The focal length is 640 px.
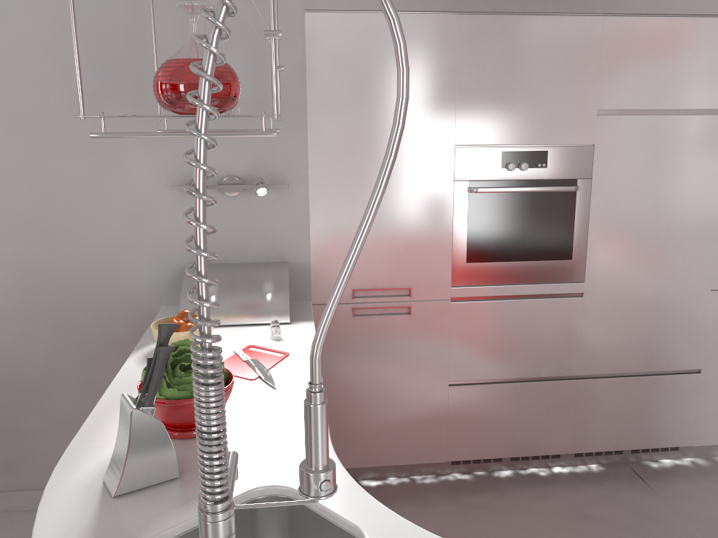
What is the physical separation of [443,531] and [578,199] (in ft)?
4.89

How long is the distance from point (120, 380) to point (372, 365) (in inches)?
47.1

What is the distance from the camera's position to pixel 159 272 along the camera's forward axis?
8.58ft

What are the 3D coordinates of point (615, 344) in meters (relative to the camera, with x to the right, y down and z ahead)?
(1.16, 0.34, 2.91)

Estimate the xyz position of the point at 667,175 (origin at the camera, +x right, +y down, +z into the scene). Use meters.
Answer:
(1.33, -0.40, 2.76)

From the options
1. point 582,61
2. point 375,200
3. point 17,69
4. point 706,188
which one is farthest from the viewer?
point 706,188

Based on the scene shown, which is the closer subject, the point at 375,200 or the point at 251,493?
the point at 375,200

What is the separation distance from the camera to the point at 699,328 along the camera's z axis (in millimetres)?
2939

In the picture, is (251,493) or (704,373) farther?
(704,373)

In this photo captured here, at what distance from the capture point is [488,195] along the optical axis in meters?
2.70

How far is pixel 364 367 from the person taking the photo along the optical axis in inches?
110

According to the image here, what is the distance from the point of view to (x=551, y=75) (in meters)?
2.61

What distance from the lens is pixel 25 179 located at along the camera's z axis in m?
2.48

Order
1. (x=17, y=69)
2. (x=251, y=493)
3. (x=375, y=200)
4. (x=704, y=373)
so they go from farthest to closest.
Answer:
(x=704, y=373)
(x=17, y=69)
(x=251, y=493)
(x=375, y=200)

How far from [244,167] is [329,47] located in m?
0.57

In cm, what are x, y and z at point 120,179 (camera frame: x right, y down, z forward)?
(-93, -35, 252)

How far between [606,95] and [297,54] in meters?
1.28

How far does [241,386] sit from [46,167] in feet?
4.27

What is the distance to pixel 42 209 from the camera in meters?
2.51

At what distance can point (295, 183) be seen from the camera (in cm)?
260

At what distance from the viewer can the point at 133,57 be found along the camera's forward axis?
7.97 feet

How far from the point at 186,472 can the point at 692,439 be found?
2609 millimetres
